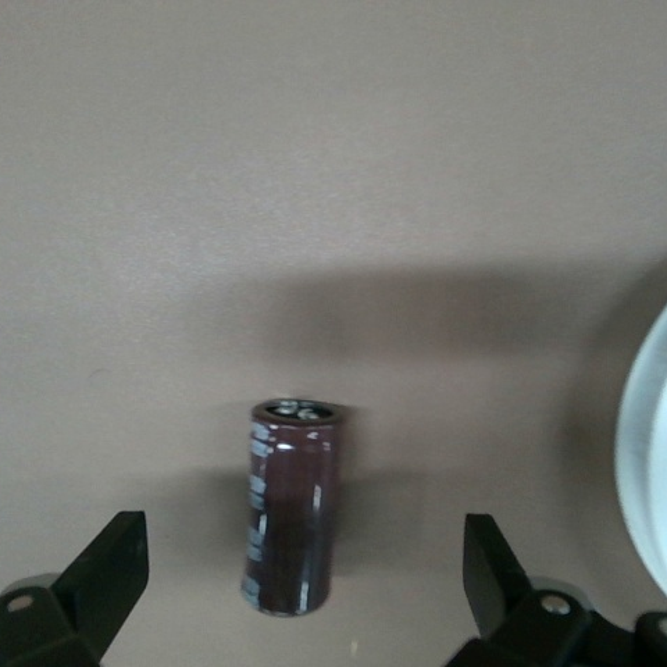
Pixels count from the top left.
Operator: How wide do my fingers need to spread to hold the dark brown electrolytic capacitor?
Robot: 3 centimetres
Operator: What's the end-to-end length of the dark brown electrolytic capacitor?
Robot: 7 centimetres
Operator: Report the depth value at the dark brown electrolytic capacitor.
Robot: 17 centimetres
